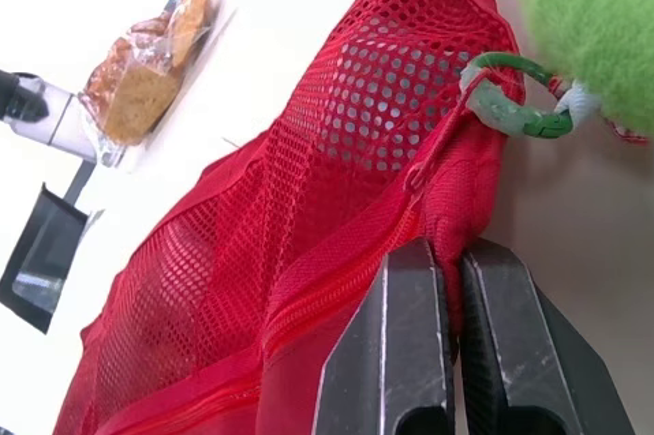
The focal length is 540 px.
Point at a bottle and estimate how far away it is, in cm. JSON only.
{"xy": [41, 112], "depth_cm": 68.0}
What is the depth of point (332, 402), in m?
0.061
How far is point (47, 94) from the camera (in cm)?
68.6
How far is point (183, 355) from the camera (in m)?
0.184
